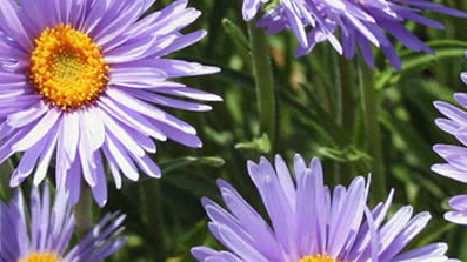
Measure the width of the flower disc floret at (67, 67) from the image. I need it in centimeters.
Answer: 1.2 cm.
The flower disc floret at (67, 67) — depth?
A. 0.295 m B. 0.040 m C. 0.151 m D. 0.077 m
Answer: A
